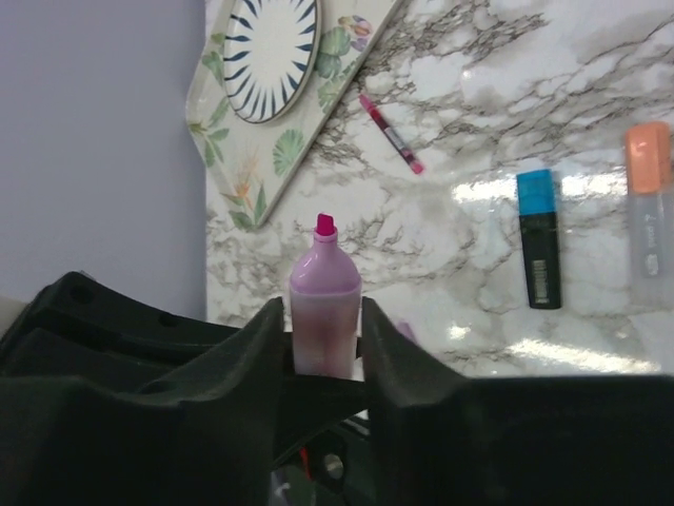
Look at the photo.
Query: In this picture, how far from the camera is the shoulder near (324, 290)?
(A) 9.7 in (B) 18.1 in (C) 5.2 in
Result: (C) 5.2 in
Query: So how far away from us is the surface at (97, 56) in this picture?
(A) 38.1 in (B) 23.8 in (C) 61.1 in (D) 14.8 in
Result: (B) 23.8 in
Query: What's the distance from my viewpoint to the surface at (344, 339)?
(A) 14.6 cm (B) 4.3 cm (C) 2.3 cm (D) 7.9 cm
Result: (A) 14.6 cm
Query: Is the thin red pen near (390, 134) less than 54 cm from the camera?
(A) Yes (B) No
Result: (A) Yes
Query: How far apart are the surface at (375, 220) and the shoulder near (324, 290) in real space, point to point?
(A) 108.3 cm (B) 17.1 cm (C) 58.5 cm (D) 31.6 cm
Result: (D) 31.6 cm
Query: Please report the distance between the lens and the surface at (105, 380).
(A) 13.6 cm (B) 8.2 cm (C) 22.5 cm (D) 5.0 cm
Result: (A) 13.6 cm
